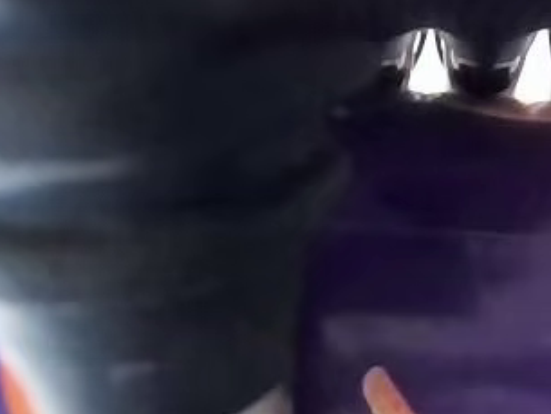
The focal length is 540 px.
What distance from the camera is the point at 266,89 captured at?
0.050 m

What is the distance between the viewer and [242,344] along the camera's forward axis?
0.198 feet

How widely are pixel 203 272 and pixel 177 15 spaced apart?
0.022m

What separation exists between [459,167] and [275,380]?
0.132 feet

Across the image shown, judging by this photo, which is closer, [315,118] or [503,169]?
[315,118]

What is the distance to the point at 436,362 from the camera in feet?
0.244

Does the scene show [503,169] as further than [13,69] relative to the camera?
Yes

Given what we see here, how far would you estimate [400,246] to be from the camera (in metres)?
0.075

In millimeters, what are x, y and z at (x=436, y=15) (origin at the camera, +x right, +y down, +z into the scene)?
(19, -22, 64)

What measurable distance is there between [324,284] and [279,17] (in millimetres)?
40

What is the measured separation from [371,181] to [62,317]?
0.142 ft

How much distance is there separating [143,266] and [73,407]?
2.2 cm

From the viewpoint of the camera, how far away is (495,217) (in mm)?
74

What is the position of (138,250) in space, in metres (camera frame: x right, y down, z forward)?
(-0.012, 0.004, 0.052)

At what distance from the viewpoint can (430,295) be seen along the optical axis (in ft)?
0.242

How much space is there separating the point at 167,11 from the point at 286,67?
0.010 m

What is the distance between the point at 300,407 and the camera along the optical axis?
0.080m

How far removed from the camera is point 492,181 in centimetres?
7.6

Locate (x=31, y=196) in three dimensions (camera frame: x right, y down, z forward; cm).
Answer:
(-2.0, -0.1, 5.2)

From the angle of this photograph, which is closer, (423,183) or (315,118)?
(315,118)

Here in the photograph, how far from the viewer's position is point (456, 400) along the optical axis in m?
0.075
